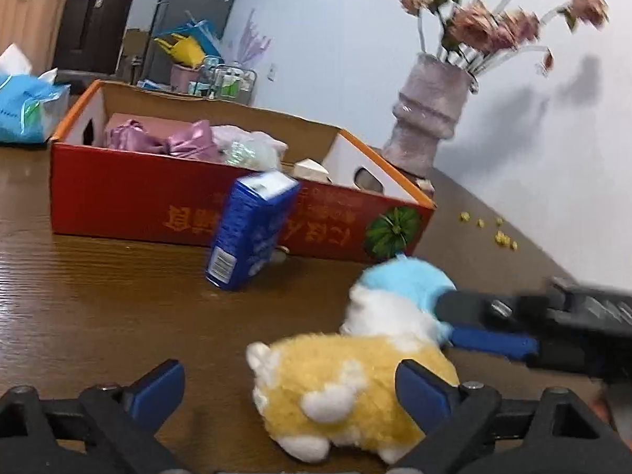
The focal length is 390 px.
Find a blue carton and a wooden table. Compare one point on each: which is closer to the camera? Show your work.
Blue carton: pixel (249, 232), depth ~ 24.3 cm
Wooden table: pixel (4, 296), depth ~ 18.9 cm
Depths: 18.9 < 24.3
Closer to the camera: wooden table
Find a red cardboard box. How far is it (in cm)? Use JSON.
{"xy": [135, 201], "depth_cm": 25.6}
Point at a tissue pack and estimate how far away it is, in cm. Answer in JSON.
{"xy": [4, 109], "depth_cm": 30.9}
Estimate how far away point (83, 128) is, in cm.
29.4
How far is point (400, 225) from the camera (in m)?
0.35
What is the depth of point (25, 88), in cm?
32.3
